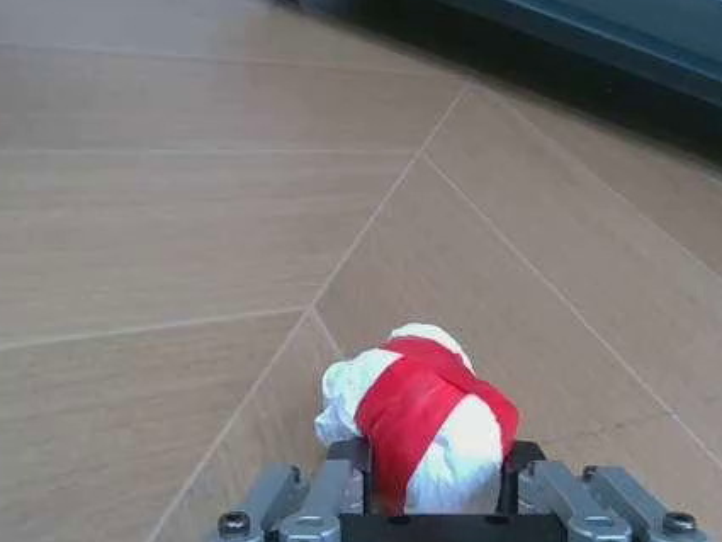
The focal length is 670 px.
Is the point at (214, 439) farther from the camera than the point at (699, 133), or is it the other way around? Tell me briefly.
Farther: the point at (699, 133)
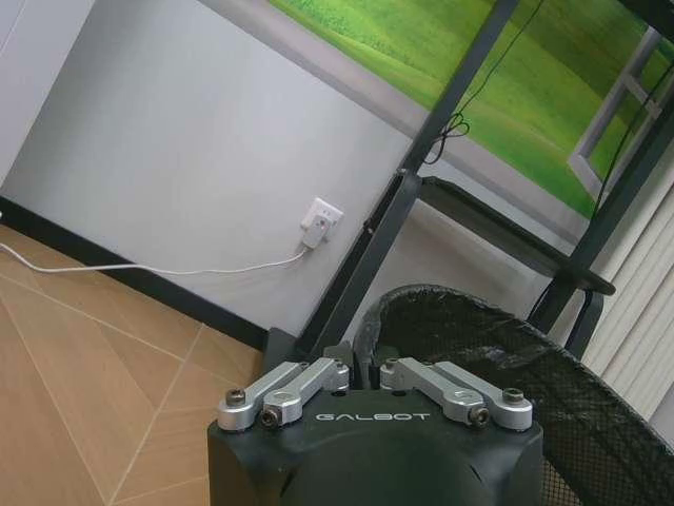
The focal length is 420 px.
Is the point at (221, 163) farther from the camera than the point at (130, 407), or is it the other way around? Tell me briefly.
Farther: the point at (221, 163)
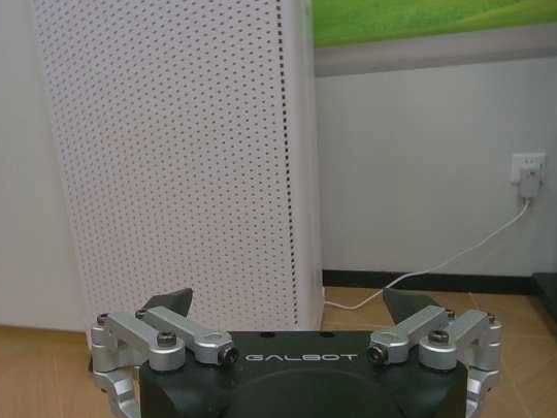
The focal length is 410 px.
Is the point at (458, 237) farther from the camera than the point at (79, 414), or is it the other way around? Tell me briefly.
Farther: the point at (458, 237)
